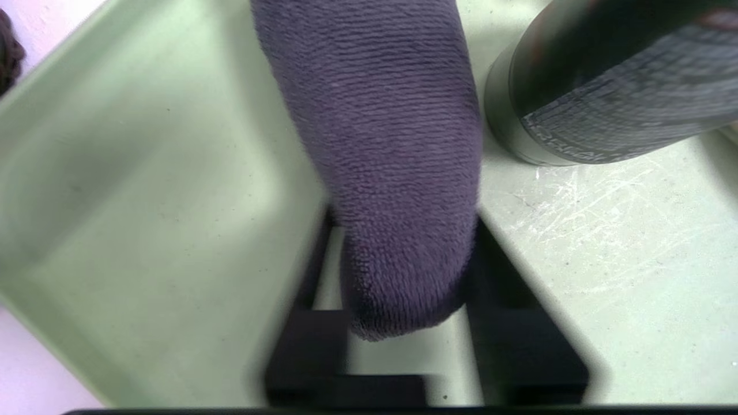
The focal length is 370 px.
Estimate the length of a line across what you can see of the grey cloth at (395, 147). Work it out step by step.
True size ≈ 5.0 cm
Edge pixels: (317, 169), (481, 124)
Apparent size = √((481 - 317)² + (169 - 124)²) = 170 px
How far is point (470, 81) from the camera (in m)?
0.106
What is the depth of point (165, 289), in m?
0.138
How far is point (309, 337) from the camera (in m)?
0.087
